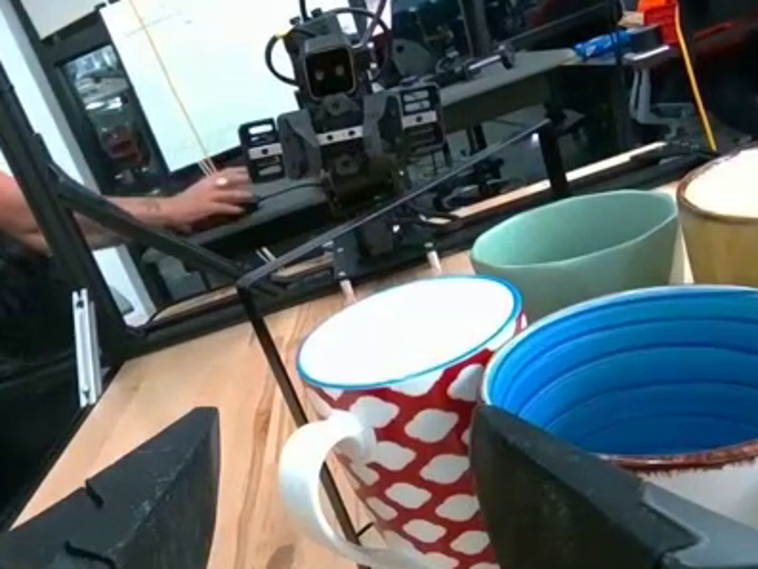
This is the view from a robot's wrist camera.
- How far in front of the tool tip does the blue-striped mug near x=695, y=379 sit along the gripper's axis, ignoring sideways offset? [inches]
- 2.8 in
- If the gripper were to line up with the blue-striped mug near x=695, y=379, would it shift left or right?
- right
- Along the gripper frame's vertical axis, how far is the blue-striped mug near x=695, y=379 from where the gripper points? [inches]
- 0.9 in down
